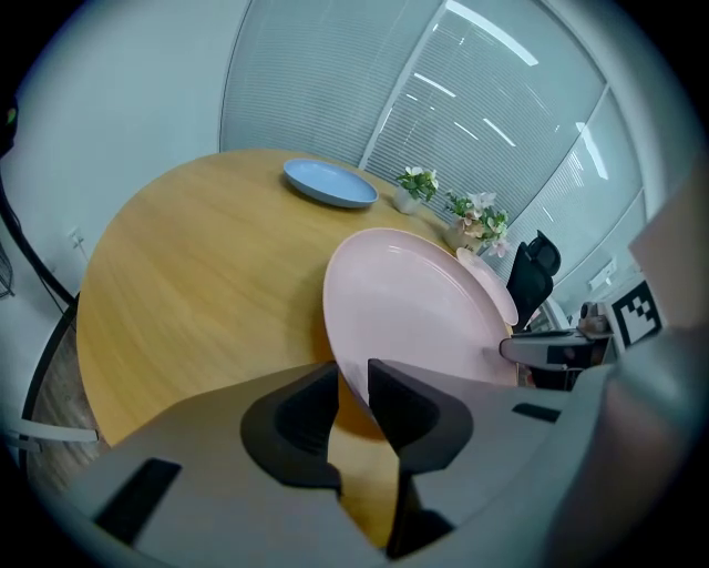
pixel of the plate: 421,311
